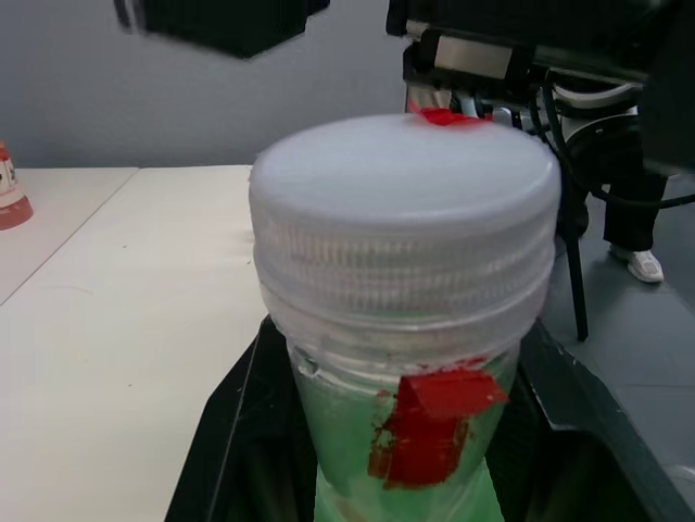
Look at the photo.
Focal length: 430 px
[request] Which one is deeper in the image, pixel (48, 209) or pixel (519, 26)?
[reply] pixel (48, 209)
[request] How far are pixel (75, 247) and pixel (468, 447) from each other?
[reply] 45.2 centimetres
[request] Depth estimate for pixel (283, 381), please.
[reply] 6.4 centimetres
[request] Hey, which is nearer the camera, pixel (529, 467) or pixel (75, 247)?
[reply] pixel (529, 467)
